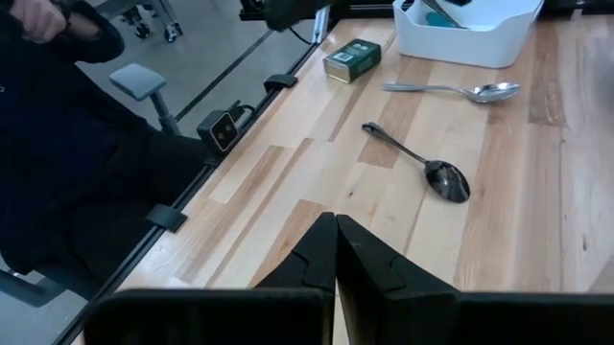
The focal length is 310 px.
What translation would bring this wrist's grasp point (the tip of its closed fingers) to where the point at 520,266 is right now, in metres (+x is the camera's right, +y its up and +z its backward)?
(0.175, -0.062, -0.160)

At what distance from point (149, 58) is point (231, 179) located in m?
3.32

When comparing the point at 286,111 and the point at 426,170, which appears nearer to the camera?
the point at 426,170

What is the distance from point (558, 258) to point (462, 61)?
32.4cm

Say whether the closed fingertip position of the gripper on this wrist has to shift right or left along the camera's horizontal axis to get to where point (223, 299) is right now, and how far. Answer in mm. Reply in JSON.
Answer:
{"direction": "left", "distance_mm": 20}

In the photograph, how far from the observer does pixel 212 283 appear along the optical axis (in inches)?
12.67

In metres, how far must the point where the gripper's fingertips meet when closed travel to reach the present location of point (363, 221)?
0.23

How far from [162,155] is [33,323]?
1.05m

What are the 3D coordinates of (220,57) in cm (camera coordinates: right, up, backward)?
(-79.1, 105.7, -282.8)

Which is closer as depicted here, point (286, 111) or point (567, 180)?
point (567, 180)

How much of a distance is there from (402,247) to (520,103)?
265mm

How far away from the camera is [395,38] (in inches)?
22.75

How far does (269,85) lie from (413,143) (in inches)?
11.37

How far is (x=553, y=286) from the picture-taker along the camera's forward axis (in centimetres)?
25.4

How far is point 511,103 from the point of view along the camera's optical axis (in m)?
0.40

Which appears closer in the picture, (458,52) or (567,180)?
(567,180)

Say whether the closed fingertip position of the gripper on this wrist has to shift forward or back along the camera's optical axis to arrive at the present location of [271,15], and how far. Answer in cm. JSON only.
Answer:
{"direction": "forward", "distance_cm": 5.1}

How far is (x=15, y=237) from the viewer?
1.859ft

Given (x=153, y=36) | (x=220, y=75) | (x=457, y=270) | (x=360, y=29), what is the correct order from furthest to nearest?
(x=153, y=36)
(x=220, y=75)
(x=360, y=29)
(x=457, y=270)

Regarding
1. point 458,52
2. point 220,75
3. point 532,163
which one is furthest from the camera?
point 220,75

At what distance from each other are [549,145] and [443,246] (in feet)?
0.60

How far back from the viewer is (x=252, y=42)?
114.18 inches

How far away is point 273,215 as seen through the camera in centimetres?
36.4

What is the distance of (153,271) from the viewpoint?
1.135 ft

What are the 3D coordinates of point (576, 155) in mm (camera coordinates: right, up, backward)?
(288, 20, -331)

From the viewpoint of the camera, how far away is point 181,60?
2945 mm

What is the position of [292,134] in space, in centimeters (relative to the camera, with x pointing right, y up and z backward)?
(-2.2, 5.7, -45.6)
